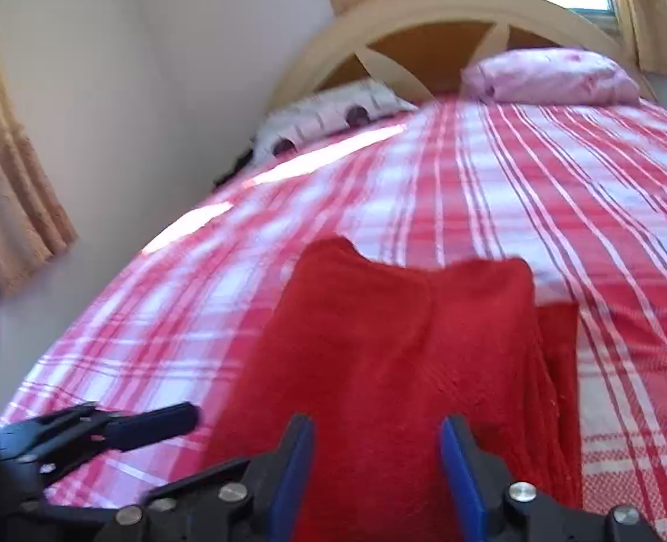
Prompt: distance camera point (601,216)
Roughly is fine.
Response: approximately 0.30 m

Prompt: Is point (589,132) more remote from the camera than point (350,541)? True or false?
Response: true

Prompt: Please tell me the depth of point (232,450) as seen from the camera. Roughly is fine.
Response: approximately 0.15 m

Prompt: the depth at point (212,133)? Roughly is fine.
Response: approximately 1.84 m

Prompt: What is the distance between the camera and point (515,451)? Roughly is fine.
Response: approximately 0.11 m

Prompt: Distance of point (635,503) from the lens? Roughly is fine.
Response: approximately 0.09 m

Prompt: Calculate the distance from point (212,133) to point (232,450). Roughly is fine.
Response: approximately 1.99 m

